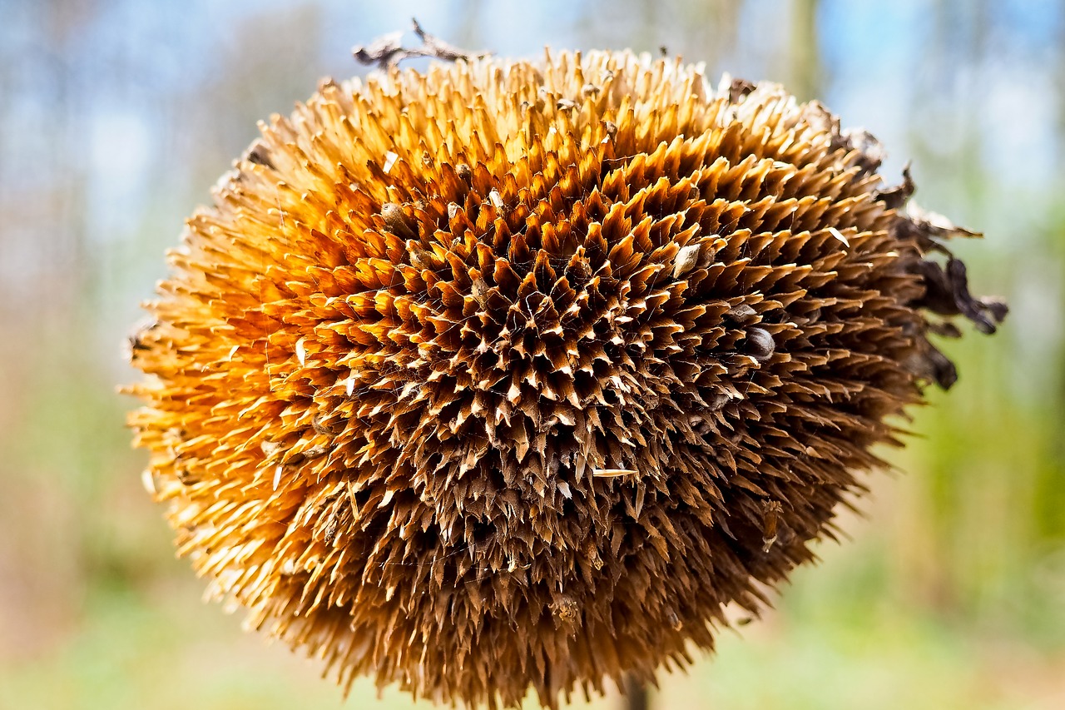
how far away is the brown plant debris at pixel (398, 52) from the camera in this shot
0.166 m.

Could a parallel gripper set to 0.2 m close around the dried sunflower head? (yes/no)
Yes

Give the 3D distance separating the brown plant debris at pixel (398, 52) and the dried sunflower head at pixel (533, 365).
That's roughly 0.075 m.

The dried sunflower head is how far from the camera?
Somewhere near 0.126 m.

